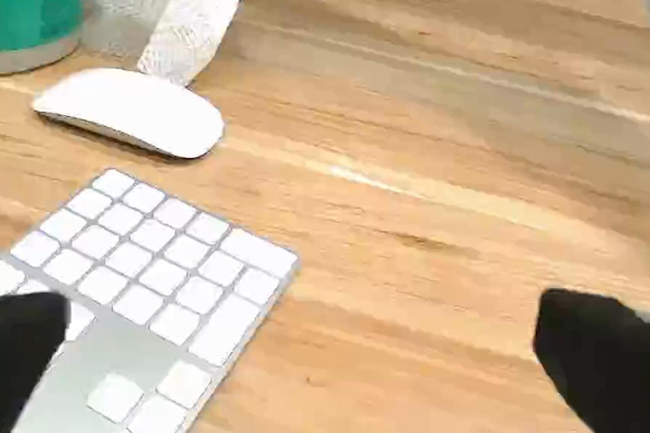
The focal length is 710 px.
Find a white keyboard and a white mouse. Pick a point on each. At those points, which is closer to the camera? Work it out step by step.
White keyboard: pixel (168, 286), depth ≈ 30.6 cm
White mouse: pixel (129, 106), depth ≈ 40.4 cm
Comparison: 30.6 < 40.4
Closer to the camera: white keyboard
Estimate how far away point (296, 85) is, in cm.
48.4
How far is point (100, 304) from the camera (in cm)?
29.1
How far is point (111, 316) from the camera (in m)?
0.287
